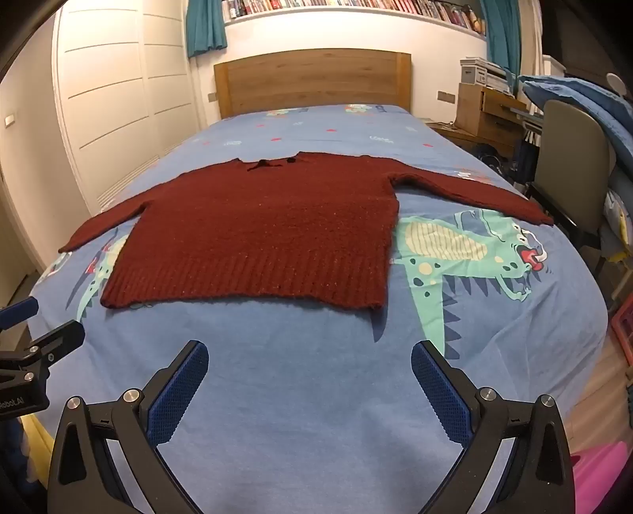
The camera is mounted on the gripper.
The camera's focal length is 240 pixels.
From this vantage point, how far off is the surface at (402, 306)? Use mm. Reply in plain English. The distance between the lens and the surface at (402, 306) is 260 mm.
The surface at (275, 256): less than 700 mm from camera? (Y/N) Y
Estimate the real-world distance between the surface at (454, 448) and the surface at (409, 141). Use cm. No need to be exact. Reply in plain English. Between the surface at (454, 448) and the surface at (409, 141), the distance is 92 cm.
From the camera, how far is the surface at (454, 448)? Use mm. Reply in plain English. The camera sees the surface at (454, 448) at a depth of 136 mm.
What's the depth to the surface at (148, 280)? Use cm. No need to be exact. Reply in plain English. The surface at (148, 280) is at a depth of 30 cm.
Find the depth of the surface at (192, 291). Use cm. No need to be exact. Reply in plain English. Along the camera's viewing axis, the surface at (192, 291) is 28 cm out.
